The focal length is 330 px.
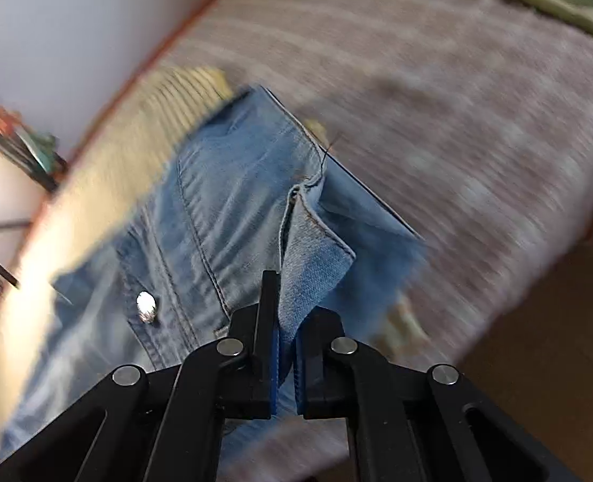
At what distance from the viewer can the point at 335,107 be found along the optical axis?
11.43 inches

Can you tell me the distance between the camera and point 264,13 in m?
0.425

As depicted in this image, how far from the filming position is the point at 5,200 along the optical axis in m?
0.511

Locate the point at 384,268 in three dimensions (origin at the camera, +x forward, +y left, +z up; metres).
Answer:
(0.188, -0.050, -0.016)

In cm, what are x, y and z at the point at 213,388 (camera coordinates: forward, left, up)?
(6.5, 1.7, -3.2)

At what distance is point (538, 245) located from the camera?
16.7 cm

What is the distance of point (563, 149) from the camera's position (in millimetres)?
172

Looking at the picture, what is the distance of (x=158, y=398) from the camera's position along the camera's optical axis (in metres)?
0.066

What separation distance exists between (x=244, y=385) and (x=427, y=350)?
0.144m

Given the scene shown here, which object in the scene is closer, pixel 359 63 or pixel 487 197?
pixel 487 197

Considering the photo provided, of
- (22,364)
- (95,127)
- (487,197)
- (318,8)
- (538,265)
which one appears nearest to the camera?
(538,265)

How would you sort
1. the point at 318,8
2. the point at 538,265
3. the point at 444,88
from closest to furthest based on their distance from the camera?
the point at 538,265 → the point at 444,88 → the point at 318,8

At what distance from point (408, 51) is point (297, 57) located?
0.136 meters

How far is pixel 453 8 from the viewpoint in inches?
9.99

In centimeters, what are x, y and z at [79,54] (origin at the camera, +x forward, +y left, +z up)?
(45.3, 40.2, 33.5)

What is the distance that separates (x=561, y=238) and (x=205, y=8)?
69.6 centimetres

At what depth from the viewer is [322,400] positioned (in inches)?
2.72

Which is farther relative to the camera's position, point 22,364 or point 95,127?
point 95,127

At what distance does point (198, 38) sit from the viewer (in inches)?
20.07

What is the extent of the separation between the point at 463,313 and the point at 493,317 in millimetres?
19

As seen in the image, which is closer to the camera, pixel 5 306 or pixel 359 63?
pixel 359 63

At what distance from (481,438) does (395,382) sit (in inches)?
1.04

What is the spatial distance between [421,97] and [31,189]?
72.8cm
